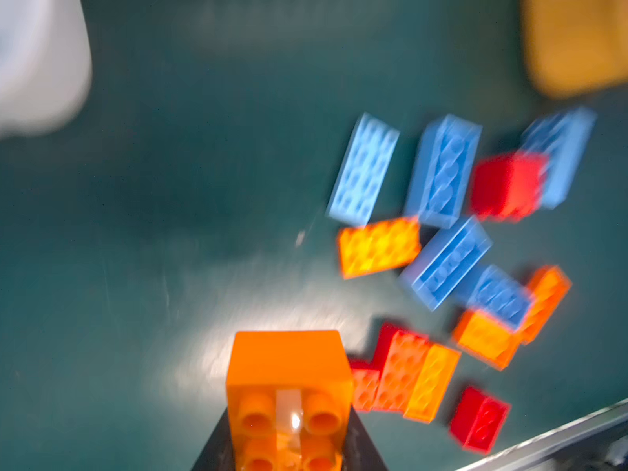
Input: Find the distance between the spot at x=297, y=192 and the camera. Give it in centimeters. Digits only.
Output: 19.7
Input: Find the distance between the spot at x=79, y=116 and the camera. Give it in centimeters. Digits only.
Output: 14.8
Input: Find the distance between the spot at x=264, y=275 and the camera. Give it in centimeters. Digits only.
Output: 19.5
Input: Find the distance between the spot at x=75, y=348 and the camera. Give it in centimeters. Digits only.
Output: 15.8
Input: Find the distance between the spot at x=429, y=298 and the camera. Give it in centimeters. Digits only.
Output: 22.0
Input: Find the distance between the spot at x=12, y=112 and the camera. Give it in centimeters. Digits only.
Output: 9.9
